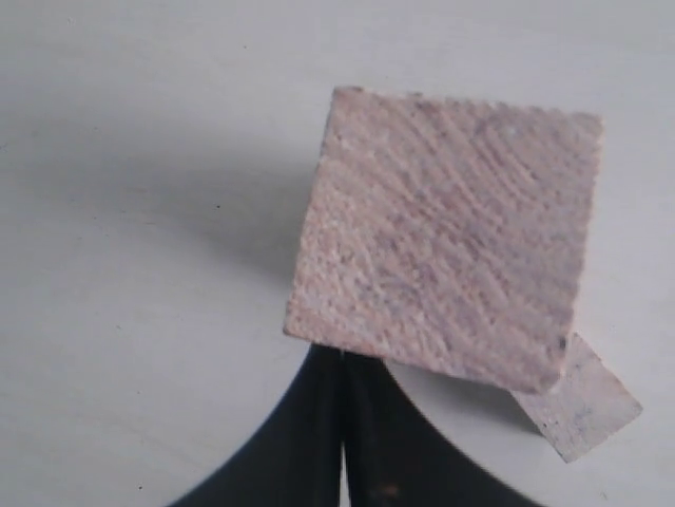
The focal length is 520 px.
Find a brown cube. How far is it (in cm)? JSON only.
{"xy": [444, 240], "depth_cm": 9.4}
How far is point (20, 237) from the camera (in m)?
0.344
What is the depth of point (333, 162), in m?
0.099
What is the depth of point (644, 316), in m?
0.254
